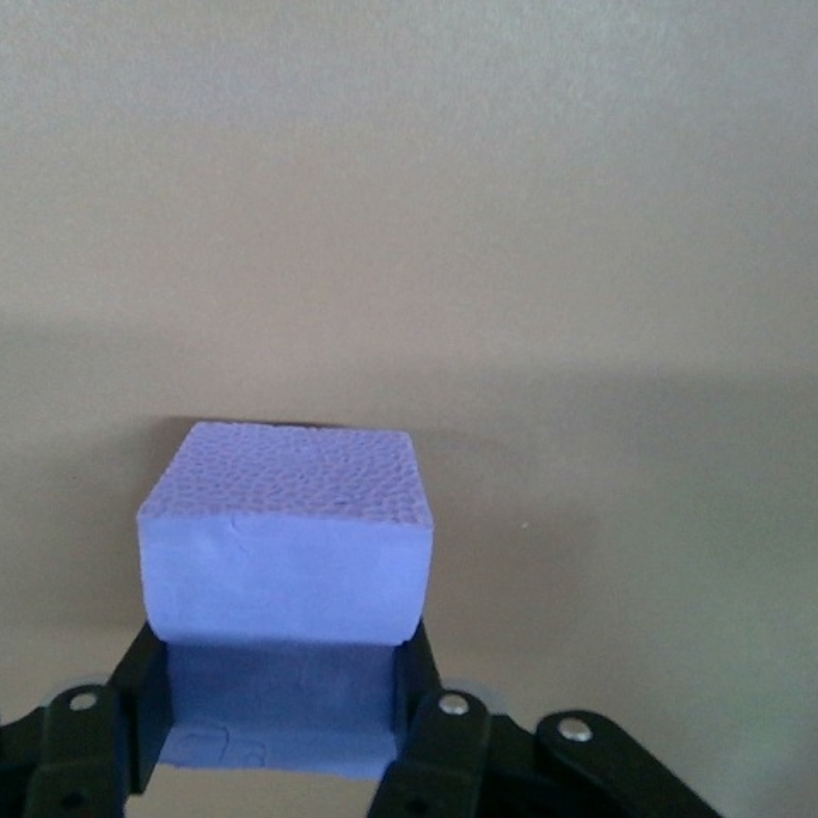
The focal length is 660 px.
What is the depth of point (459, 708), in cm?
11.4
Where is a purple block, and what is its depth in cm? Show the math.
Location: (285, 535)
Opposite edges: (140, 532), (431, 535)
Size in pixels = sqrt((431 - 140)**2 + (535 - 532)**2) = 291 px
Physical size ~ 5.8 cm
Distance from the camera = focal length * physical size / size in pixels = 660 * 5.8 / 291 = 13.2 cm
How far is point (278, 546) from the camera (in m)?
0.132
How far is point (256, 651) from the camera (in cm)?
14.0
